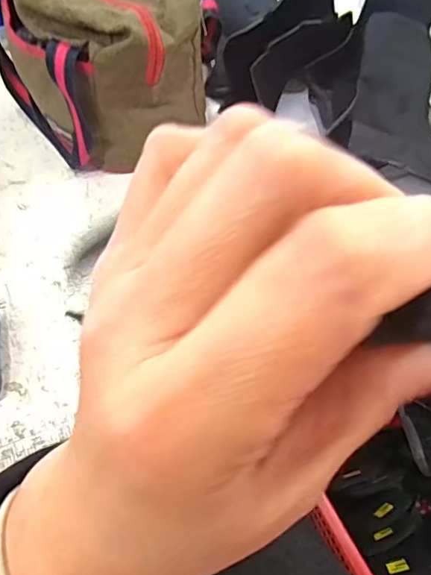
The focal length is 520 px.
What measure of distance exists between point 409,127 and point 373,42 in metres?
0.100

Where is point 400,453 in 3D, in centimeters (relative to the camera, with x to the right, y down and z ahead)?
(30.1, 27.1, 82.0)

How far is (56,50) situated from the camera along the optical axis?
502 mm

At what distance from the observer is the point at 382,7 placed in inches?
21.98

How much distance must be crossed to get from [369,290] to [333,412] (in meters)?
0.041

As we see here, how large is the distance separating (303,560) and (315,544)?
29mm

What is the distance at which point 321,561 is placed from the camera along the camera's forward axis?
518mm

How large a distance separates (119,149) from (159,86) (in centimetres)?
8.0

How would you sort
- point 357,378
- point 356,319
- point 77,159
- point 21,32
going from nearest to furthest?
point 356,319 → point 357,378 → point 21,32 → point 77,159

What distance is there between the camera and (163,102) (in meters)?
0.563

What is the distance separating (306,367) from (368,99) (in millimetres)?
551

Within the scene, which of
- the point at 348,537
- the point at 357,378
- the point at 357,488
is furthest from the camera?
the point at 357,488

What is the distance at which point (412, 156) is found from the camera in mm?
598

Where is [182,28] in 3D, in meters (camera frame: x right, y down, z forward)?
(-0.031, -0.238, 0.505)

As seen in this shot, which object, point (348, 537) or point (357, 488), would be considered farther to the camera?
point (357, 488)

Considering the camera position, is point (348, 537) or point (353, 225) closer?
point (353, 225)

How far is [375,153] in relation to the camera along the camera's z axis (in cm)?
57.9

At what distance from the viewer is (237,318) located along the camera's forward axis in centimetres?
8.8

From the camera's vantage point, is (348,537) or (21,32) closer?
(21,32)

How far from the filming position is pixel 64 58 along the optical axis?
498 mm

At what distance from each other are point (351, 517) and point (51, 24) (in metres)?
0.739

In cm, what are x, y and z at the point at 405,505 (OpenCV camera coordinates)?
(28.8, 33.1, 75.9)

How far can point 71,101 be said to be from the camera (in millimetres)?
519
